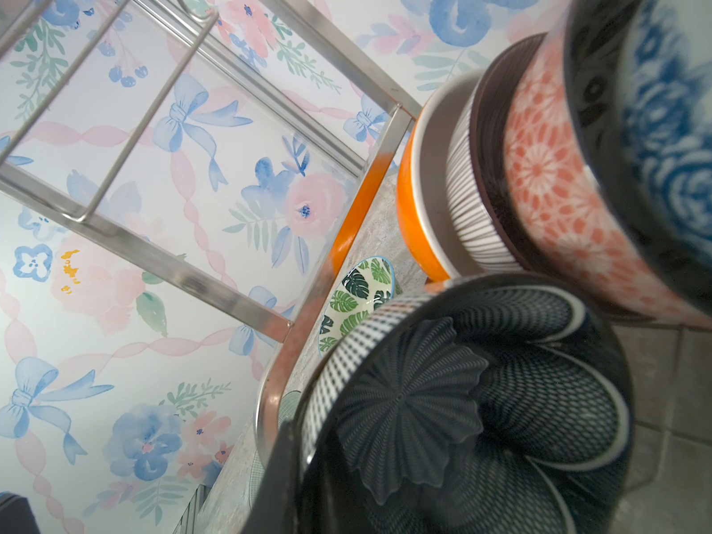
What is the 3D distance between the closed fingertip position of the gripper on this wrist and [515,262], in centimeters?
9.0

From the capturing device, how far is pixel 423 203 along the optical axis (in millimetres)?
136

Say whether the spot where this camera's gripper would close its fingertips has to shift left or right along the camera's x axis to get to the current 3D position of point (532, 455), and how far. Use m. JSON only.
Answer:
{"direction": "right", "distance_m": 0.080}

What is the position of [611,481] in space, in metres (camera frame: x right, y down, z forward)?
(0.083, 0.066, 0.115)

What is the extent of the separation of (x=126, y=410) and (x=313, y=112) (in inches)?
25.95

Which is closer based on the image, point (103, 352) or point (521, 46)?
point (521, 46)

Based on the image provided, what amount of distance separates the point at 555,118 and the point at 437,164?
0.178 feet

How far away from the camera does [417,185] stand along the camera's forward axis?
0.136m

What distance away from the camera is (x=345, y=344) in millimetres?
81

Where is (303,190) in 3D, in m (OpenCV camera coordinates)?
(-0.121, -0.158, 0.646)

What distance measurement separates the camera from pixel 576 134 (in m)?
0.085

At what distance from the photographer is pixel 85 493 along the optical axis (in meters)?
0.498

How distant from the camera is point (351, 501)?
63mm

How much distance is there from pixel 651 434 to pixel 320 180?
0.600 metres

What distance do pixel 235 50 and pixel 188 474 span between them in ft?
2.619

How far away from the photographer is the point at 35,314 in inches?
17.10

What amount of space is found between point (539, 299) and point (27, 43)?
761 mm

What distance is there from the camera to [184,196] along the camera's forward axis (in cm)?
53.7

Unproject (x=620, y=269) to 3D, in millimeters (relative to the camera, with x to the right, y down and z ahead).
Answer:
(68, 0, 92)

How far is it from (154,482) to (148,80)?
0.740 metres

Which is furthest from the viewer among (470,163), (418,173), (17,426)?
(17,426)

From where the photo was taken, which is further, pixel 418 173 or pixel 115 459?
pixel 115 459

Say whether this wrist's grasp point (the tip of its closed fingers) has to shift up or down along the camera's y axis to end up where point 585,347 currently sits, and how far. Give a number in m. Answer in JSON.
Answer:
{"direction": "up", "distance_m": 0.025}

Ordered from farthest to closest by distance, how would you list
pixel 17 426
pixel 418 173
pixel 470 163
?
pixel 17 426
pixel 418 173
pixel 470 163

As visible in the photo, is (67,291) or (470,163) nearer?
(470,163)

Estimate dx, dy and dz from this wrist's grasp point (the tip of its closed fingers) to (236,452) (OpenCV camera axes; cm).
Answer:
(-20.6, 27.1, 43.1)

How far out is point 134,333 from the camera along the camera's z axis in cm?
51.0
